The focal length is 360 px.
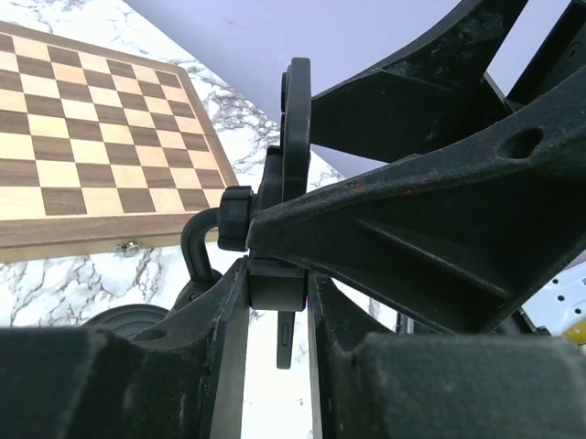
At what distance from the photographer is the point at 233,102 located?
1.960 feet

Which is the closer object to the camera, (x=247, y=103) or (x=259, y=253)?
(x=259, y=253)

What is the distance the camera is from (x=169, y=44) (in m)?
0.595

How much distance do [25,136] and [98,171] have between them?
0.065 m

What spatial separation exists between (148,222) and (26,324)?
0.124 m

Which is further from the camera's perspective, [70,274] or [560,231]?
[70,274]

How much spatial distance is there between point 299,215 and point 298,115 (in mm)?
30

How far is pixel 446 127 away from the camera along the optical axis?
16.5cm

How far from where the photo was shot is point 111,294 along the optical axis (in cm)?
30.8

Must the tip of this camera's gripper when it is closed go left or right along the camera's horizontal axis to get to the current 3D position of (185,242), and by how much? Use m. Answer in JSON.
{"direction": "left", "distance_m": 0.049}

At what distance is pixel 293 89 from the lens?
0.394 feet

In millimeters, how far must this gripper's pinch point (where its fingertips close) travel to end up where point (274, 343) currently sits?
245

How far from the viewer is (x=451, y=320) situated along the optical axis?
0.372ft

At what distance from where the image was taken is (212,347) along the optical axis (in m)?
0.064

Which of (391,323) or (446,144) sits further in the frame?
(391,323)

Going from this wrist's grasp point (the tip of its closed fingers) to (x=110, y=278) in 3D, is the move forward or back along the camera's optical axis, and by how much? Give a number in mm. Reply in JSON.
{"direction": "forward", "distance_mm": 166}

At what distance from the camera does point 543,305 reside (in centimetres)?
38.0

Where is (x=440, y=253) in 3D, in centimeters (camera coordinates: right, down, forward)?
(4.2, 0.9, 10.2)

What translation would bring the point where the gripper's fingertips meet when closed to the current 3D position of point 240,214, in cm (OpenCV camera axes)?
(-1.7, -2.3, 0.2)

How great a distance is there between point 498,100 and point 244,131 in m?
0.465

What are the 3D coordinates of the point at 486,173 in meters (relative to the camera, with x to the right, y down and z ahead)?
(0.043, -0.011, 0.081)

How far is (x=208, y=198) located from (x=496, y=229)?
13.48 inches

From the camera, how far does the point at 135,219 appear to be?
336 mm

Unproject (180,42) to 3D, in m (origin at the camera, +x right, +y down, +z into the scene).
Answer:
(-0.205, -0.324, 0.635)

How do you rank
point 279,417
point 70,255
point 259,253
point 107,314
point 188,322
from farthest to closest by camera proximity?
point 279,417 > point 70,255 > point 107,314 > point 259,253 > point 188,322

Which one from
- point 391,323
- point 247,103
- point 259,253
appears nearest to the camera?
point 259,253

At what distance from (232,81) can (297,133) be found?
23.77 inches
